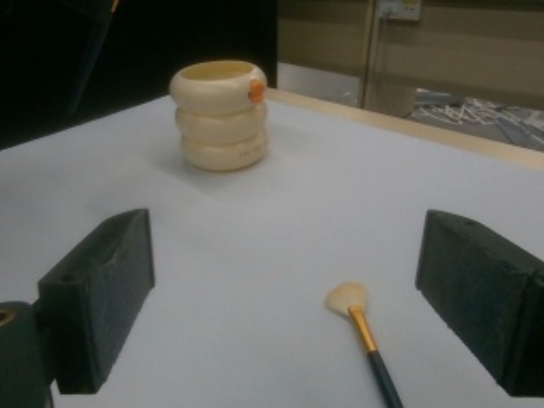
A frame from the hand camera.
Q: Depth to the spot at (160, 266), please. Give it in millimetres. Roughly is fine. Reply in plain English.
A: Measured from the camera, the spot at (160, 266) is 286 millimeters away.
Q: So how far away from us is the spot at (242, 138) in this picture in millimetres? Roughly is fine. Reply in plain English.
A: From the lens, the spot at (242, 138) is about 387 millimeters away.
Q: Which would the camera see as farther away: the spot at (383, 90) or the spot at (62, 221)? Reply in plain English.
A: Between the spot at (62, 221) and the spot at (383, 90), the one that lies farther from the camera is the spot at (383, 90).
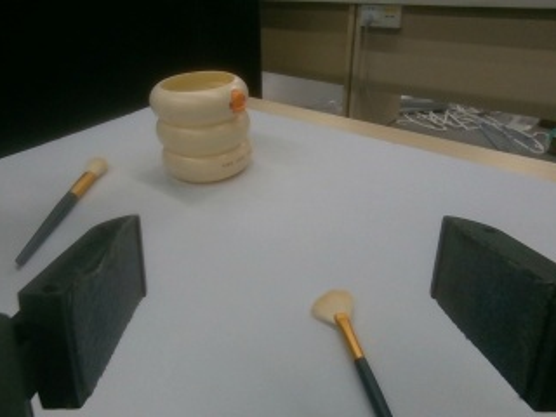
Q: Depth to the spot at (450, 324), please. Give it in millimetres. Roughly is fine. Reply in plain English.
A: Measured from the camera, the spot at (450, 324) is 248 millimeters away.
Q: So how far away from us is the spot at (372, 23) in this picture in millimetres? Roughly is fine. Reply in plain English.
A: From the lens, the spot at (372, 23) is about 1557 millimeters away.
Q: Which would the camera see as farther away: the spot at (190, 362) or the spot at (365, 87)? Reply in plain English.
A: Between the spot at (365, 87) and the spot at (190, 362), the one that lies farther from the camera is the spot at (365, 87).
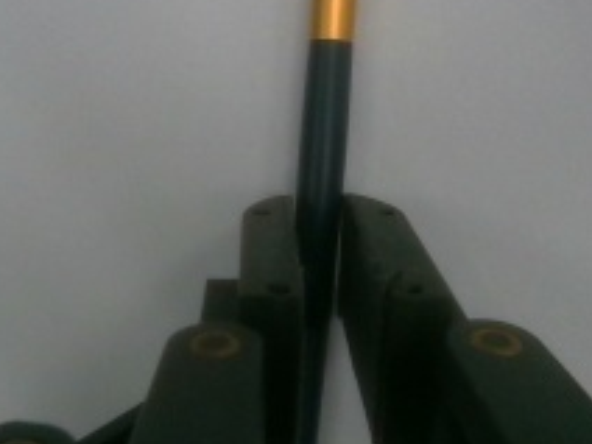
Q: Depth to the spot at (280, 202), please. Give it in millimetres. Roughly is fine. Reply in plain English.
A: Measured from the camera, the spot at (280, 202) is 98 millimeters away.
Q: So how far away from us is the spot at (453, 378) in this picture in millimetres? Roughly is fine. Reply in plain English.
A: From the lens, the spot at (453, 378) is about 65 millimeters away.
